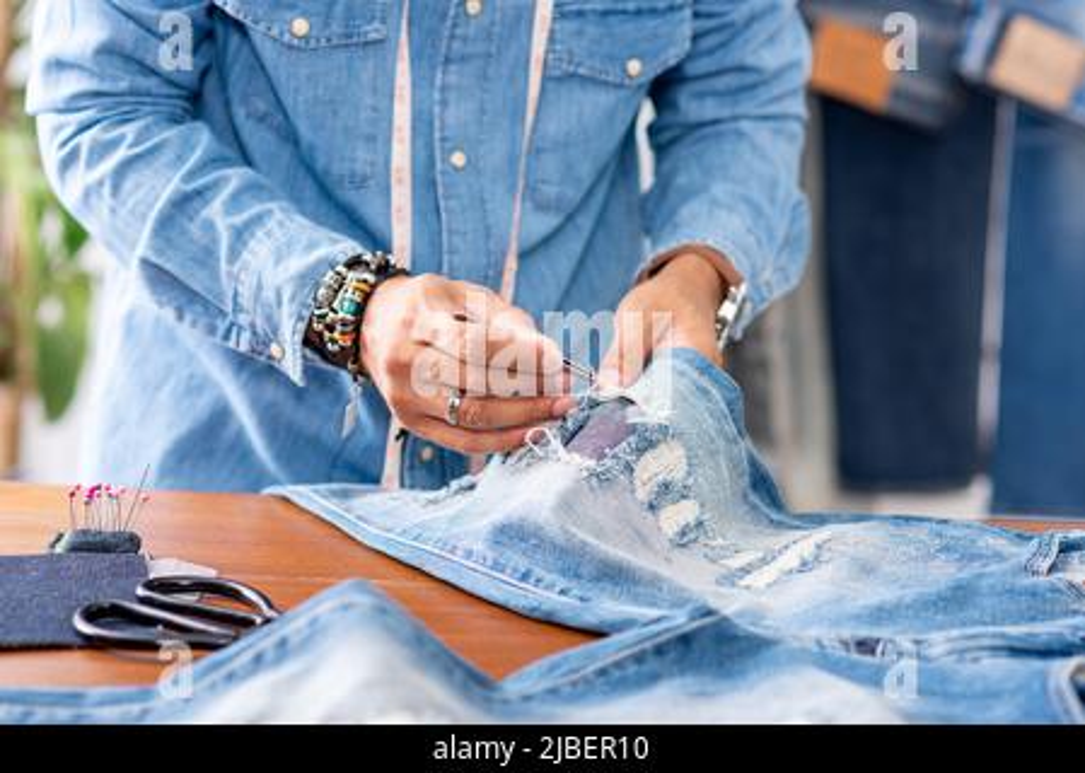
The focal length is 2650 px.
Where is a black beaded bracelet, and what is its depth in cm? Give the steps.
Pixel: (346, 310)
Endpoints: (327, 361), (368, 252)
Size in the image = √((368 - 327)² + (361 - 252)²) = 116 px
Actual size ≈ 6.5 cm
Depth = focal length × actual size / size in the image = 2650 × 6.5 / 116 = 148.5 cm
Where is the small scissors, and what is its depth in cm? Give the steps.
Pixel: (177, 614)
Endpoints: (73, 624), (274, 605)
Size in the image = √((274 - 73)² + (624 - 605)²) = 202 px
Actual size ≈ 9.6 cm
Depth = focal length × actual size / size in the image = 2650 × 9.6 / 202 = 125.9 cm
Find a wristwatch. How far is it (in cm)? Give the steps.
Pixel: (730, 315)
Endpoints: (721, 353), (740, 283)
Size in the image = √((740 - 721)² + (353 - 283)²) = 73 px
Actual size ≈ 4.5 cm
Depth = focal length × actual size / size in the image = 2650 × 4.5 / 73 = 163.4 cm
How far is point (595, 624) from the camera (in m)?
1.28
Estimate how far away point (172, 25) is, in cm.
158.4
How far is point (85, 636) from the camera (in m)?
1.25
